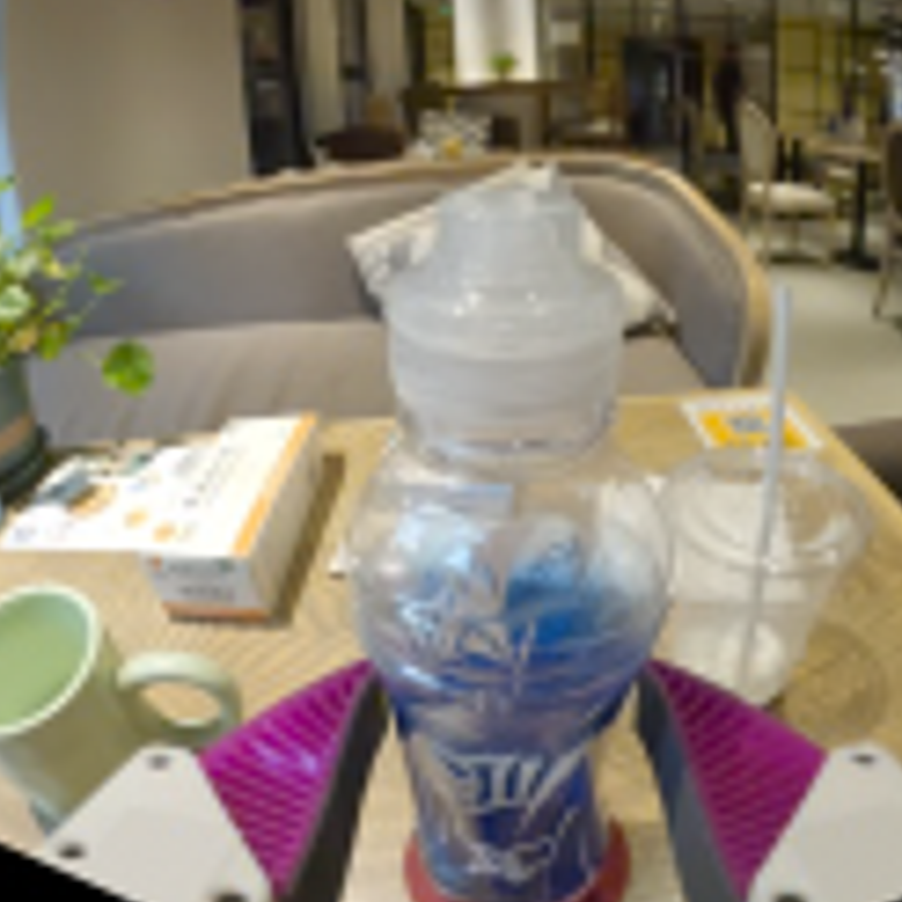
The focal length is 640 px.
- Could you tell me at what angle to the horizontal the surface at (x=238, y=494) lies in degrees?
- about 1 degree
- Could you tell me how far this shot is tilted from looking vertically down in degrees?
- about 59 degrees
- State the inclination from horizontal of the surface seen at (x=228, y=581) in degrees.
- about 89 degrees
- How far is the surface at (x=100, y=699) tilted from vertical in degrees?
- about 0 degrees
